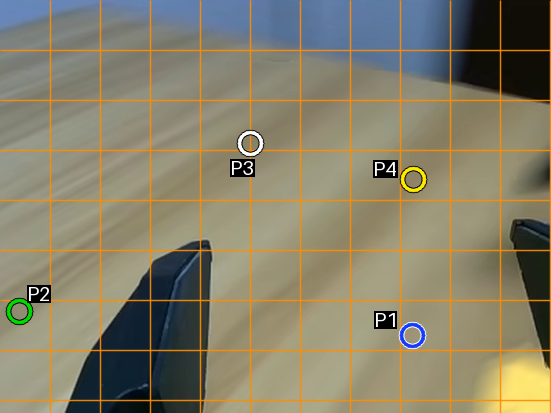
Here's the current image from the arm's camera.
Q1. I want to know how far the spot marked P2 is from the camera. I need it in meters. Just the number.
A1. 0.395

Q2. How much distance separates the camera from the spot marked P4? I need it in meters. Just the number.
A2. 0.560

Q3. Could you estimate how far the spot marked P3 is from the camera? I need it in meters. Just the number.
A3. 0.612

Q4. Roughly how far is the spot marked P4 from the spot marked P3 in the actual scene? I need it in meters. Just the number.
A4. 0.184

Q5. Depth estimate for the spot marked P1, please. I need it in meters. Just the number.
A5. 0.385

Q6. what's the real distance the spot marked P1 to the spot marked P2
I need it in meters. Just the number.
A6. 0.283

